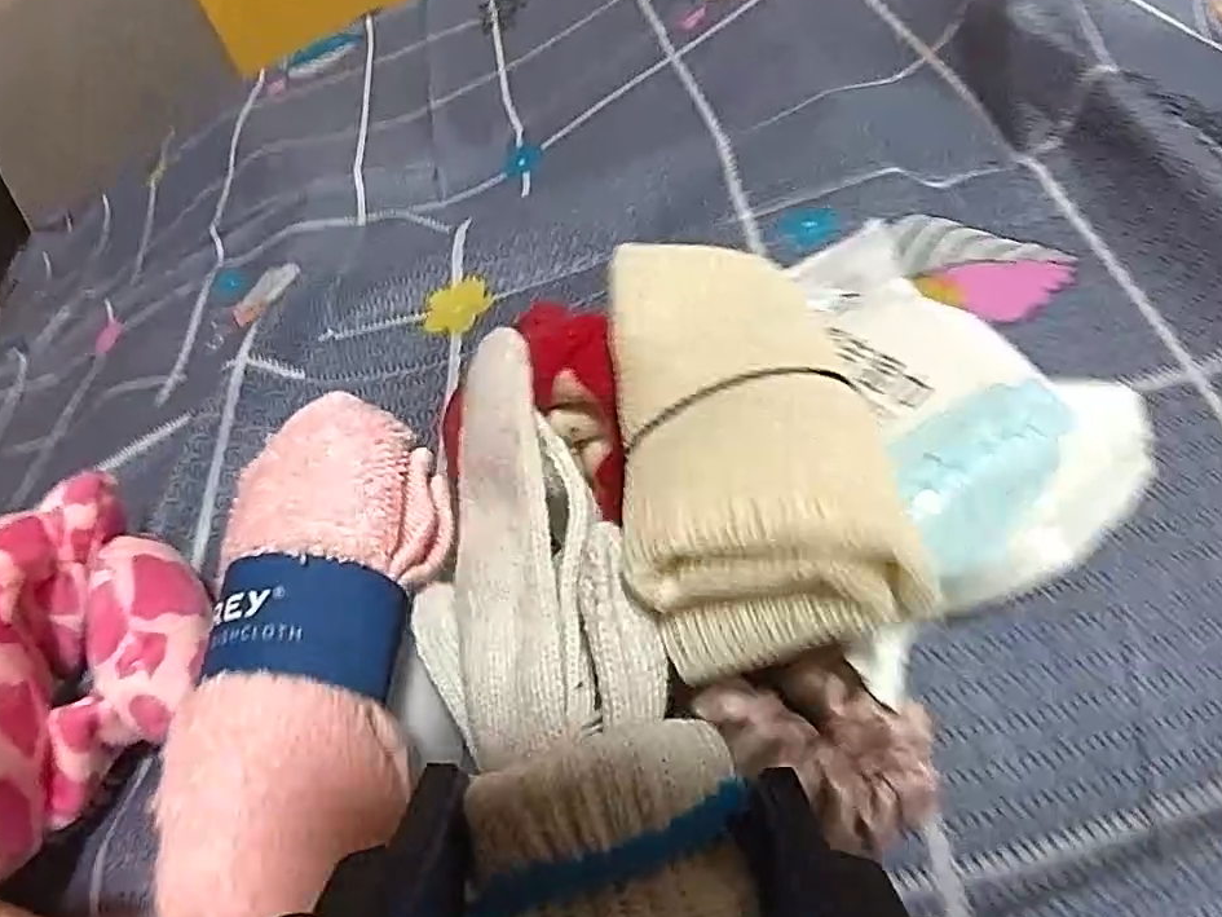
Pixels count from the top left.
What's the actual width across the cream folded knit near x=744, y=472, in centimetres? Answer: 4.4
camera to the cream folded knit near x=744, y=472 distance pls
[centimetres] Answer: 12.1
